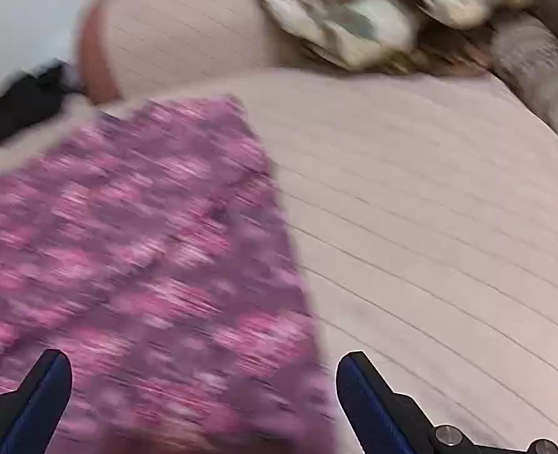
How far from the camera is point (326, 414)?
22.8 cm

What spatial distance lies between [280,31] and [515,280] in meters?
0.563

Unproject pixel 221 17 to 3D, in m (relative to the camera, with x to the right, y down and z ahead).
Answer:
(-0.089, -0.384, 0.625)

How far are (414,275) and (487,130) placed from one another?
257 mm

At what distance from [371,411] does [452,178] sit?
33.8 centimetres

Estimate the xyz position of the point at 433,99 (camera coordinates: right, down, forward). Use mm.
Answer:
(222, -176, 489)

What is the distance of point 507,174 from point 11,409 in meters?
0.444

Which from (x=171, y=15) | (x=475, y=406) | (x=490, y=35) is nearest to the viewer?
(x=475, y=406)

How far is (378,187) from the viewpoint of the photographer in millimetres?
381

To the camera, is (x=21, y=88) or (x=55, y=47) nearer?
(x=21, y=88)

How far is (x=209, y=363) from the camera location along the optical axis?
25.4 centimetres

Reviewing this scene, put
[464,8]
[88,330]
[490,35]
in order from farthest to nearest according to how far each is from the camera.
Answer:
[490,35]
[464,8]
[88,330]

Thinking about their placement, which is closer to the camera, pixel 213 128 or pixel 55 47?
pixel 213 128

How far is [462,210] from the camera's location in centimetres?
33.8

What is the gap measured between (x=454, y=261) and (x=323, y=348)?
0.135m

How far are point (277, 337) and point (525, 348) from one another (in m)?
0.192

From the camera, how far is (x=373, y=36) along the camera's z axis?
1.657 ft

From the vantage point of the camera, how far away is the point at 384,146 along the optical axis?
16.91 inches

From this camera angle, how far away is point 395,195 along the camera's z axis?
36.8 centimetres

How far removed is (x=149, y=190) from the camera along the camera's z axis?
422mm

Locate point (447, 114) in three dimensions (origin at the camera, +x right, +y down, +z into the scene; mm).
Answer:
(227, -146, 458)

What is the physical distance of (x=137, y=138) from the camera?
50.9 centimetres

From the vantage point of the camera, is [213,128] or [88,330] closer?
[88,330]
